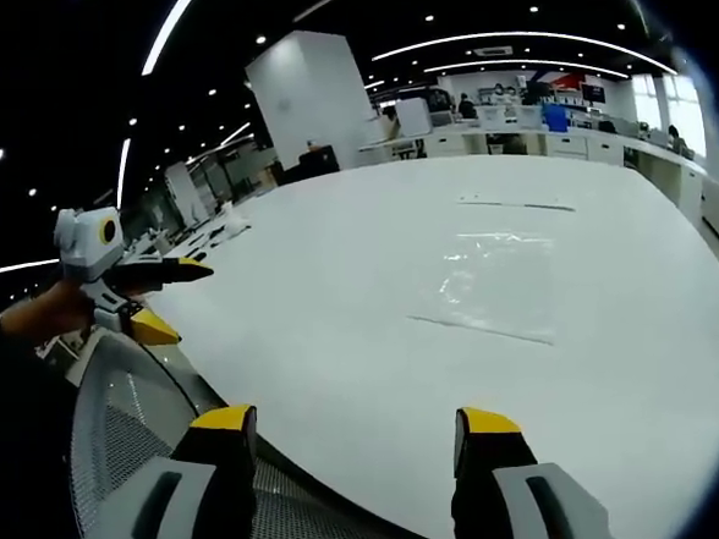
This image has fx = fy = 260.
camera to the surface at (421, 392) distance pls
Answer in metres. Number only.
0.214

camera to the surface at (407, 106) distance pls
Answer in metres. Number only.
2.154

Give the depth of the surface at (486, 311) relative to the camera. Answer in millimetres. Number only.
274

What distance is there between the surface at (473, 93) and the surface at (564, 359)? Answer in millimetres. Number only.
6638

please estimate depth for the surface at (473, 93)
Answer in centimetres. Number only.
460.3

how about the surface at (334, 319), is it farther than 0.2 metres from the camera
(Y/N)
Y

